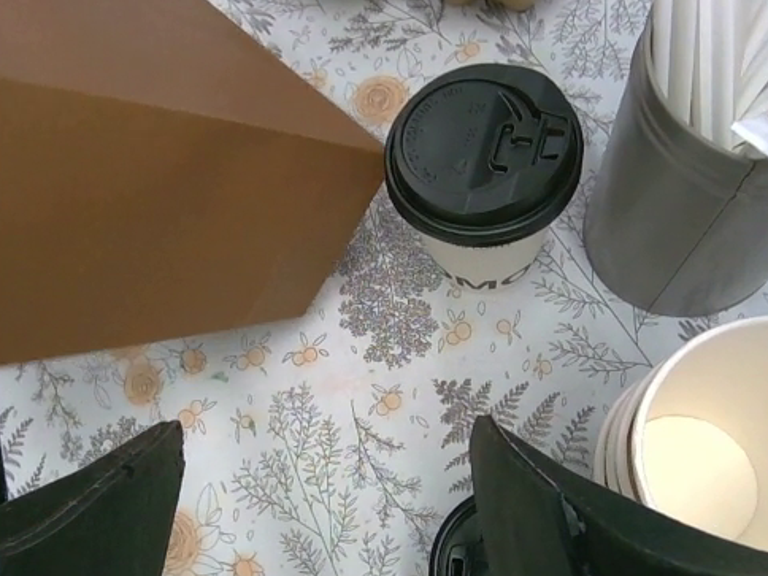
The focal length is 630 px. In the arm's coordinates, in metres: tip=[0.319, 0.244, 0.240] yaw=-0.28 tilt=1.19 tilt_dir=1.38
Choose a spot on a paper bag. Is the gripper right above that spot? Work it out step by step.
Paper bag: pixel (72, 165)
Where the gripper would land: (419, 504)
Error right in the image ~ -0.075 m
Error up in the image ~ 0.081 m
Image right, in the arm's axes = (cos(yaw), sin(yaw)) = (cos(-0.28), sin(-0.28)) = (0.961, -0.276)
Image up, in the arm's axes = (-sin(yaw), cos(yaw)) = (0.276, 0.961)
Move = error right * image right + error up * image up = -0.075 * (0.961, -0.276) + 0.081 * (0.276, 0.961) = (-0.050, 0.099) m
New position = tip + move = (0.319, 0.244) + (-0.050, 0.099) = (0.269, 0.343) m
Length of the move = sqrt((-0.050)**2 + 0.099**2) = 0.111 m
Lined up (within 0.02 m)? 0.111 >= 0.02, so no
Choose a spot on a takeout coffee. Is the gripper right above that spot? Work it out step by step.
Takeout coffee: pixel (484, 143)
Where the gripper would land: (419, 504)
Error right in the image ~ 0.047 m
Error up in the image ~ 0.148 m
Image right, in the arm's axes = (cos(yaw), sin(yaw)) = (cos(-0.28), sin(-0.28)) = (0.961, -0.276)
Image up, in the arm's axes = (-sin(yaw), cos(yaw)) = (0.276, 0.961)
Move = error right * image right + error up * image up = 0.047 * (0.961, -0.276) + 0.148 * (0.276, 0.961) = (0.086, 0.129) m
New position = tip + move = (0.319, 0.244) + (0.086, 0.129) = (0.405, 0.373) m
Length of the move = sqrt(0.086**2 + 0.129**2) = 0.155 m
Lined up (within 0.02 m)? 0.155 >= 0.02, so no
